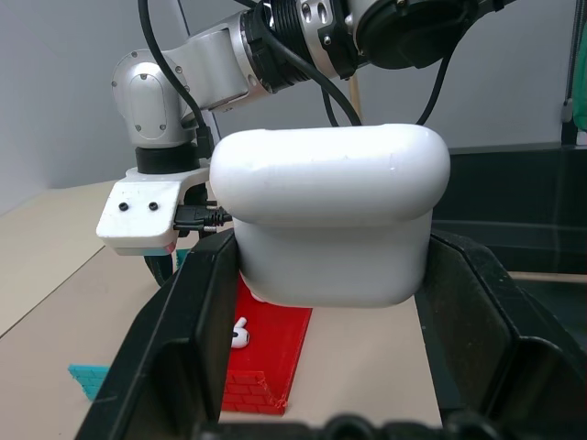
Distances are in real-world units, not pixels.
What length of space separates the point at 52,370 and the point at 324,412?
22.6 cm

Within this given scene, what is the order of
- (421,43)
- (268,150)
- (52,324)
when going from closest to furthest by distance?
(268,150) < (421,43) < (52,324)

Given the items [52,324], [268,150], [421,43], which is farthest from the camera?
[52,324]

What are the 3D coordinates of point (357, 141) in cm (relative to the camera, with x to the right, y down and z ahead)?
(1.3, -1.6, 7.3)

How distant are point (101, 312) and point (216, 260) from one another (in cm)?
32.7

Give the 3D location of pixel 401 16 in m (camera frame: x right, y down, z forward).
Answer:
(0.060, -0.115, 0.201)

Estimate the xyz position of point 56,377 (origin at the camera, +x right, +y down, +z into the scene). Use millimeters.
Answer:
(-186, 123, 278)

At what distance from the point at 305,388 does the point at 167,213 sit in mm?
141

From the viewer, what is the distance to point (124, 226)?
223 mm

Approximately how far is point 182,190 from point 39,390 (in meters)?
0.19

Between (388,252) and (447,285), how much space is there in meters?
0.01

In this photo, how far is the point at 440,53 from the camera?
22.5 cm

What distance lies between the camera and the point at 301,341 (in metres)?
0.26

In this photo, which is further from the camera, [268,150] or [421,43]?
[421,43]

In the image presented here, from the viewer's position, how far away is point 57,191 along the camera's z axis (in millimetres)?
824

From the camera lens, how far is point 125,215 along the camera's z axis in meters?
0.23

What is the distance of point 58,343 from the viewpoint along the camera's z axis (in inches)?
12.55

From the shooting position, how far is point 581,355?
0.06 meters

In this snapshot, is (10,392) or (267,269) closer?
(267,269)

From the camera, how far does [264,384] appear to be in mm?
200

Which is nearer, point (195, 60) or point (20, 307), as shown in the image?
point (195, 60)

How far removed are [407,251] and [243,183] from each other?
0.04 metres

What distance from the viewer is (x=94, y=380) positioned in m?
0.24
